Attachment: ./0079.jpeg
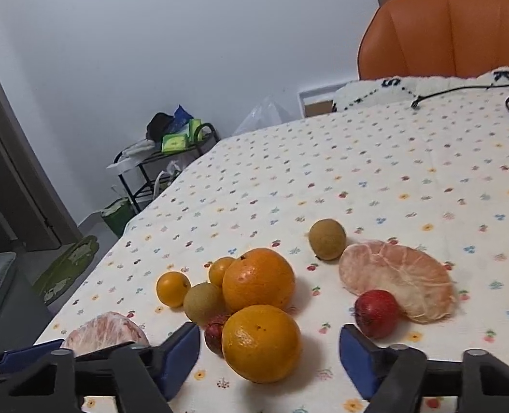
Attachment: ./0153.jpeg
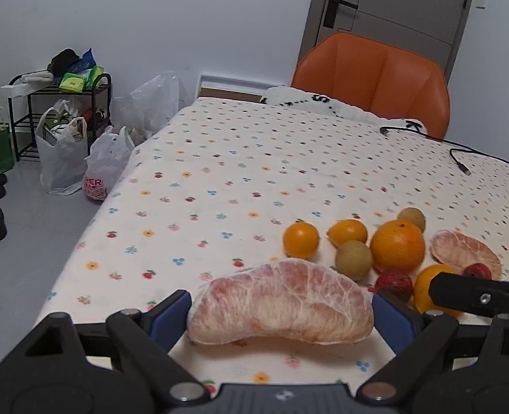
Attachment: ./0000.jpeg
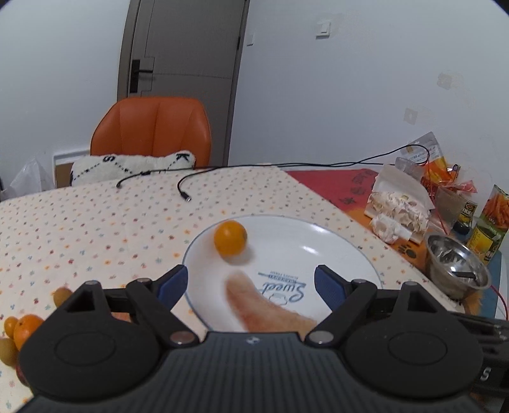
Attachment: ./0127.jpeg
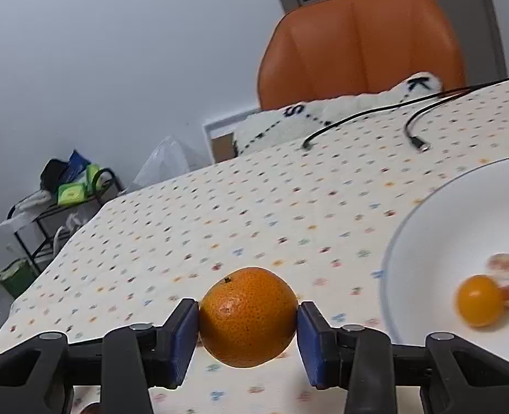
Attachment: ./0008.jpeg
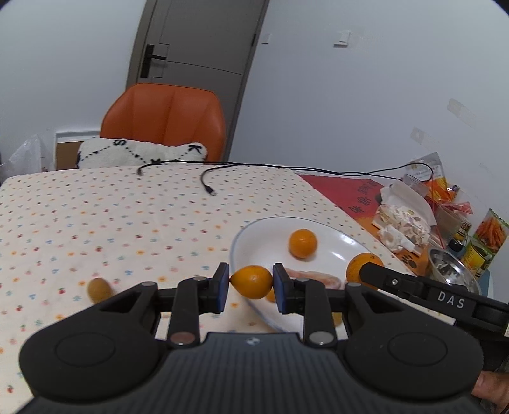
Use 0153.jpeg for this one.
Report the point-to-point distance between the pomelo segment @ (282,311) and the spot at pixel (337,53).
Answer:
Around 94.3 centimetres.
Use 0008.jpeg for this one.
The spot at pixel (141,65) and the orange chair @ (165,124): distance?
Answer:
Around 81.2 centimetres.
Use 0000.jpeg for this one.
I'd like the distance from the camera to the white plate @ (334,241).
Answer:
Around 28.8 centimetres.
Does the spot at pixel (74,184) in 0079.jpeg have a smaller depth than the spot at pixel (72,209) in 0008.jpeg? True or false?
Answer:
False.
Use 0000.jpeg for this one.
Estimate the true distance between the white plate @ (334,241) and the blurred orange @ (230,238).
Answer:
Around 13.3 centimetres.
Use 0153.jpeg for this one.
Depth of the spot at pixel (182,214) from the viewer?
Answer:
Around 24.2 centimetres.
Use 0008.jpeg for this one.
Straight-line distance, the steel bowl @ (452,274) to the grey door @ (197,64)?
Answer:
Around 172.9 centimetres.
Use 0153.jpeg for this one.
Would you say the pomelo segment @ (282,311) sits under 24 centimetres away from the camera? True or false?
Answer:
True.
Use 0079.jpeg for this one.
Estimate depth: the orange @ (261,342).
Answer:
Around 15.6 centimetres.
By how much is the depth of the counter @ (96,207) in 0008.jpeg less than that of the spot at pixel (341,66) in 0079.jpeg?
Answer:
128.0 centimetres.
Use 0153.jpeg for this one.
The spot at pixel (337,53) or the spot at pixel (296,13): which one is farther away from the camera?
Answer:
The spot at pixel (296,13).
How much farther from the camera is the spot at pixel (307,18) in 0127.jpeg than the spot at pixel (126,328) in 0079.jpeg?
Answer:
71.2 centimetres.
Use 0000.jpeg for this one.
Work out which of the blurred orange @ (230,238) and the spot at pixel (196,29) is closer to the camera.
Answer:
The blurred orange @ (230,238).
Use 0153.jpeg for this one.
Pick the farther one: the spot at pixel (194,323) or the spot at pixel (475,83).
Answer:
The spot at pixel (475,83).
